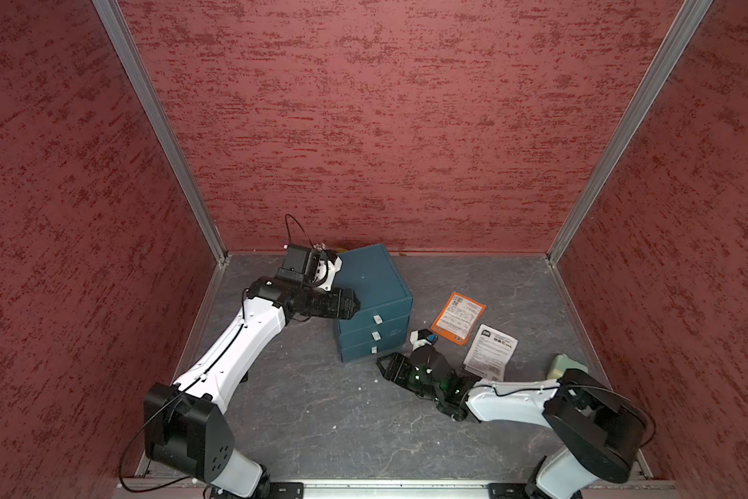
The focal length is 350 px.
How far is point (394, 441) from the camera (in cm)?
84.1
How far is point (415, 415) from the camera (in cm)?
87.6
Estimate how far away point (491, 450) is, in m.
0.83
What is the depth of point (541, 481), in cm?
63.7
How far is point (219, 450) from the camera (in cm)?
45.3
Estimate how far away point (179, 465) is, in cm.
44.4
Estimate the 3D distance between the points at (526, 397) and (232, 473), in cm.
47.9
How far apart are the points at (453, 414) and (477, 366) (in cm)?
33.1
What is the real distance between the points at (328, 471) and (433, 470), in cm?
24.1
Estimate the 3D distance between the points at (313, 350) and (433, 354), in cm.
42.1
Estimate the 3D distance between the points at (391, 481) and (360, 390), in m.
0.23
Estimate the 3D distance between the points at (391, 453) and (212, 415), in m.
0.53
